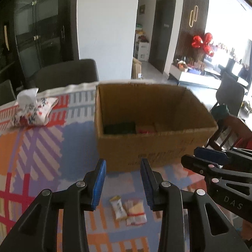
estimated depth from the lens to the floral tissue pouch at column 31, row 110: 0.318m
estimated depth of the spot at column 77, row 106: 0.426m
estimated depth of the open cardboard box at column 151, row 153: 0.206m
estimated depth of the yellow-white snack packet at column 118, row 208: 0.204m
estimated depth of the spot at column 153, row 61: 2.937m
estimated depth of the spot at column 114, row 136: 0.157m
